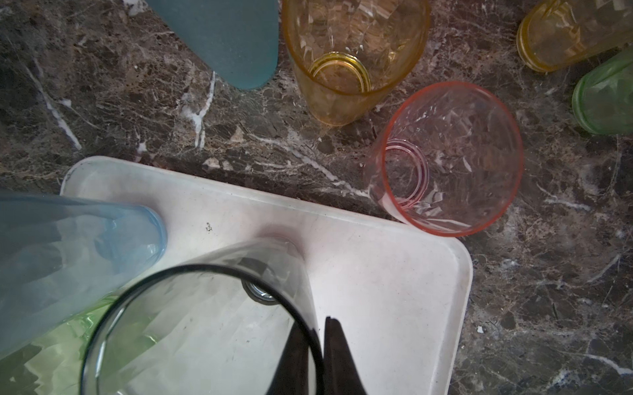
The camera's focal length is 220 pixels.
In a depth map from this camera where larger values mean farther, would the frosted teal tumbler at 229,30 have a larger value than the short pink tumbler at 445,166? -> no
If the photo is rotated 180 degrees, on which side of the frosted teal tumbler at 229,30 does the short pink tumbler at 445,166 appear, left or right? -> left
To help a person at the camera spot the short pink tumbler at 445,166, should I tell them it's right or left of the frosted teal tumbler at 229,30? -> right
